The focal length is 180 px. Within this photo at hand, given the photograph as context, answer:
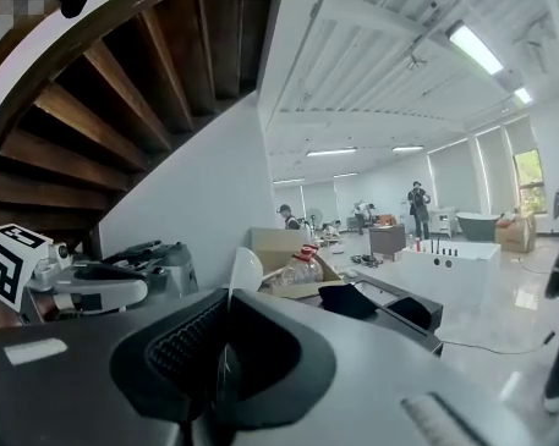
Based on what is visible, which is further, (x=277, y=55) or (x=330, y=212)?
(x=330, y=212)

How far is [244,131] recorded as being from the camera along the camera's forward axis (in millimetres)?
1631

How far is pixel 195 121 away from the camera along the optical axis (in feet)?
4.584

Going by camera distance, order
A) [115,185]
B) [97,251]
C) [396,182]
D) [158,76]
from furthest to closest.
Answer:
[396,182] > [97,251] > [115,185] > [158,76]

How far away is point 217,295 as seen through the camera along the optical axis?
0.101 m

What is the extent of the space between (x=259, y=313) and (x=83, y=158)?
55.08 inches

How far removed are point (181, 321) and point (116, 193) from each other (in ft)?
6.114

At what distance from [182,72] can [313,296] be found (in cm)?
149.6

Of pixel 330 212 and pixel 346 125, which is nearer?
pixel 346 125

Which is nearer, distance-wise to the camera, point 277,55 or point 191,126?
point 277,55

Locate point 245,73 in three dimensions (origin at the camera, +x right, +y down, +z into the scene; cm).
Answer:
(-24.3, -132.8, 132.2)

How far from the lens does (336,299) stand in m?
0.770

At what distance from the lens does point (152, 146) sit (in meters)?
1.192

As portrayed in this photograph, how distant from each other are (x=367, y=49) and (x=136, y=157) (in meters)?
2.324

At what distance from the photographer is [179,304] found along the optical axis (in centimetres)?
7.8

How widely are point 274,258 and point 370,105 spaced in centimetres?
265.0

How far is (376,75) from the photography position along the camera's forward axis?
171.6cm

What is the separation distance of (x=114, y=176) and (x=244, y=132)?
1.249 m

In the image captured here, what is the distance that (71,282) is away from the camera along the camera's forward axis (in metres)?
0.114

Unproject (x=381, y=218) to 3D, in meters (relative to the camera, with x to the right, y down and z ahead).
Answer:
(2.611, -0.078, 4.701)

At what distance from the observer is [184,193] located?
1.483 m

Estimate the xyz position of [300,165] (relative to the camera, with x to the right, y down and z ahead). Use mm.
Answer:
(533, -1374, 4408)

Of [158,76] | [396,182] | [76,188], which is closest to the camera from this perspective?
[158,76]
